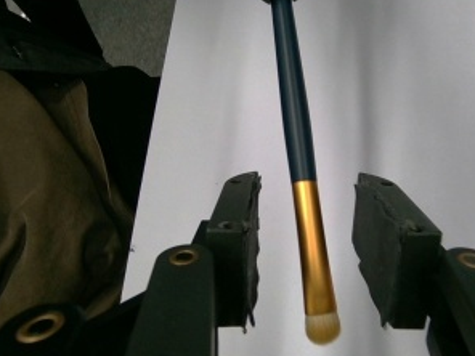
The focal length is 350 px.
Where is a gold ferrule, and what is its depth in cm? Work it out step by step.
Pixel: (318, 291)
Opposite edges: (307, 180), (321, 314)
Size in pixels = √((321 - 307)² + (314 - 180)²) = 135 px
True size ≈ 3.1 cm
Distance = focal length × true size / size in pixels = 350 × 3.1 / 135 = 8.0 cm
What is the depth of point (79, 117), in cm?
31.8
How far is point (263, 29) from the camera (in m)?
0.23
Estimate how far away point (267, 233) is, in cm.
18.6
